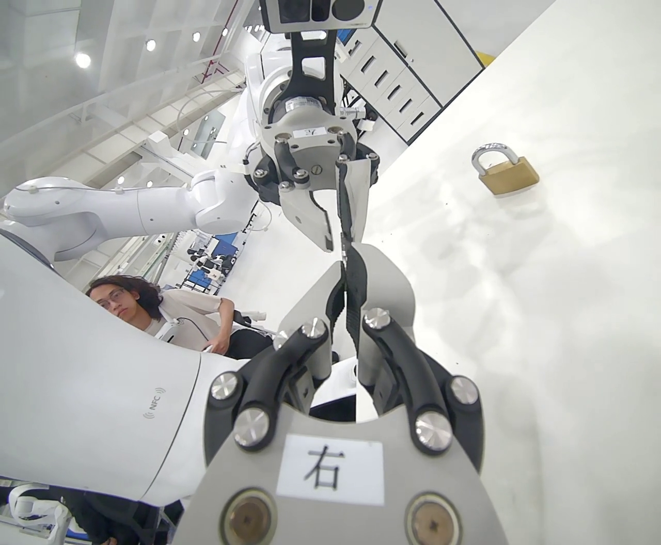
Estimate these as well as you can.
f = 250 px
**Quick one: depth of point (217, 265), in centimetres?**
453.4 cm

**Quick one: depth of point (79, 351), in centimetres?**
29.1 cm

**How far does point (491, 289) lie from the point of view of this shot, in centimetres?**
21.8 cm

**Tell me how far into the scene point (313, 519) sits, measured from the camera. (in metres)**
0.043 m

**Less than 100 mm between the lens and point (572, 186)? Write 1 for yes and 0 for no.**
0

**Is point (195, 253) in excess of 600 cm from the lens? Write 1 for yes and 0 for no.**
0

